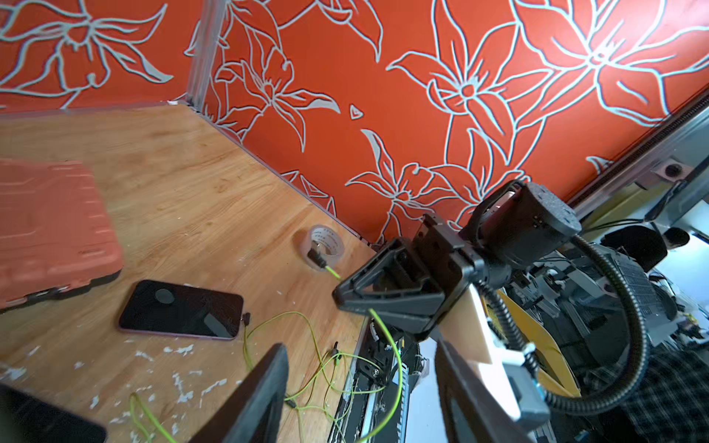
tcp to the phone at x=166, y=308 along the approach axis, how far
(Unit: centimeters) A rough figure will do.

20

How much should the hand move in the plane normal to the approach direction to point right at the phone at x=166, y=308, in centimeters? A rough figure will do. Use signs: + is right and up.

-28, -19

